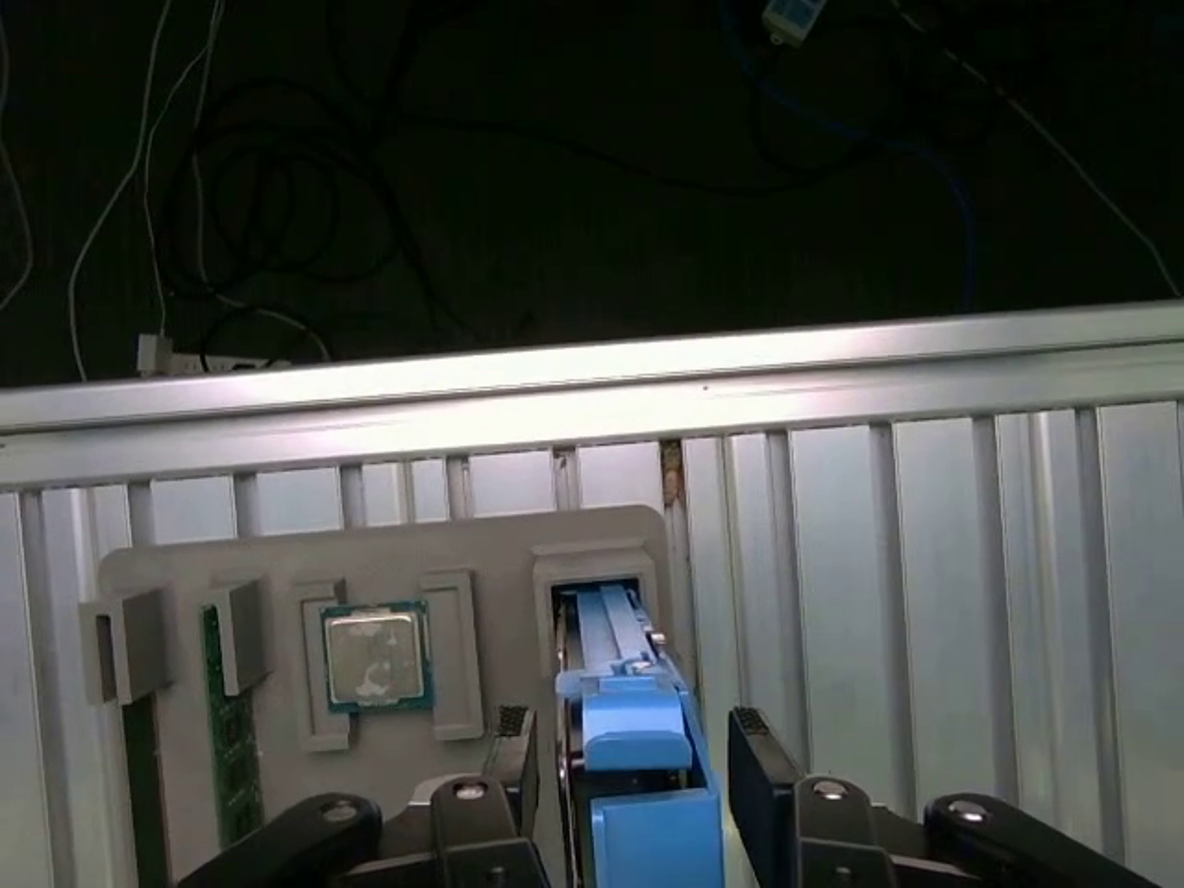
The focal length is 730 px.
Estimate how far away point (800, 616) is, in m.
0.275
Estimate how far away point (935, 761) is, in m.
0.277
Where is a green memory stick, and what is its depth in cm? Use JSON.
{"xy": [228, 724], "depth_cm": 24.5}
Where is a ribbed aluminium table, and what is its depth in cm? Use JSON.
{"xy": [888, 557], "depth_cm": 27.6}
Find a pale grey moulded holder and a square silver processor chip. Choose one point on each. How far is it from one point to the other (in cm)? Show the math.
Pale grey moulded holder: at (187, 576), depth ≈ 26.0 cm
Square silver processor chip: at (380, 655), depth ≈ 25.1 cm
Difference across the image ≈ 7.6 cm
Depth difference = 26.0 - 25.1 = 0.9 cm
Straight-line distance = √(difference across the image² + depth difference²) = √(7.6² + 0.9²) = 7.7 cm
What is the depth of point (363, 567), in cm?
25.9
